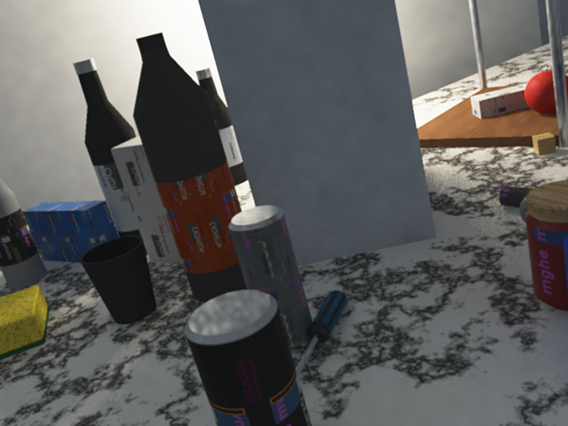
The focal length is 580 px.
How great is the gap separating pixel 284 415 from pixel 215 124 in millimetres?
364

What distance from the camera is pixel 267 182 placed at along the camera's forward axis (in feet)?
2.298

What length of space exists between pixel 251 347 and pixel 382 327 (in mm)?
218

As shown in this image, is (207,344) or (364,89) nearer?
(207,344)

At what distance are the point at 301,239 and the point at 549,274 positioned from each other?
0.304 meters

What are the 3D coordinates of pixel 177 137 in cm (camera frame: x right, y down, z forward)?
(-11.5, -8.2, 63.0)

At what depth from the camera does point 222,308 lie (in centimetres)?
40.9

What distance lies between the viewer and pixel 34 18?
3.566 ft

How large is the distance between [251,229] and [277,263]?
4.1 centimetres

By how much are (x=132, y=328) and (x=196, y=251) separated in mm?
120

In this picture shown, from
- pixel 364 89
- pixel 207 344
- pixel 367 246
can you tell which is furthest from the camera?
pixel 367 246

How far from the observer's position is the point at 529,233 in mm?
510

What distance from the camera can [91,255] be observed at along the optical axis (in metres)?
0.715

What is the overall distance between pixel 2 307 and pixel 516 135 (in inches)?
31.81

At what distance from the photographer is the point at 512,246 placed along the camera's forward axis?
646 millimetres

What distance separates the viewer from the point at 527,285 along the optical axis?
0.565m

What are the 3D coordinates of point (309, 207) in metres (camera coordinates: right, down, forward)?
(0.031, -0.006, 0.709)

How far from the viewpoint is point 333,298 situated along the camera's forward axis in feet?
1.950

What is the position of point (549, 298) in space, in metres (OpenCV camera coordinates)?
(0.235, 0.075, 0.513)

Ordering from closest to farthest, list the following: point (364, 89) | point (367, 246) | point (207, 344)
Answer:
point (207, 344) → point (364, 89) → point (367, 246)

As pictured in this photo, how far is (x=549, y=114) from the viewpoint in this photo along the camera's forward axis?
1.023 meters
